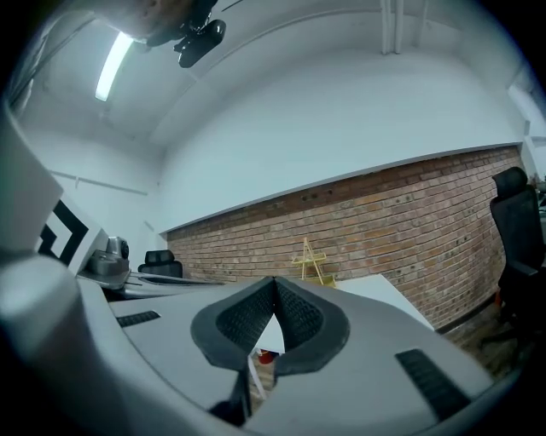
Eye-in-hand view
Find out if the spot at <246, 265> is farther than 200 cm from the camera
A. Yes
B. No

B

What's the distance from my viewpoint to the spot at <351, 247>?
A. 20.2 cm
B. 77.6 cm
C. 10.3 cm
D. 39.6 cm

B

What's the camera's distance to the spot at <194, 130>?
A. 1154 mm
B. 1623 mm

B

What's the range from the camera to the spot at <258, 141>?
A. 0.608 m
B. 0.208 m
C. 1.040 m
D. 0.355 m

C

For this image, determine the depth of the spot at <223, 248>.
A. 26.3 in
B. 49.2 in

B

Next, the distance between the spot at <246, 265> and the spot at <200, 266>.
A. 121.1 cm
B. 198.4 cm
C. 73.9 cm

C

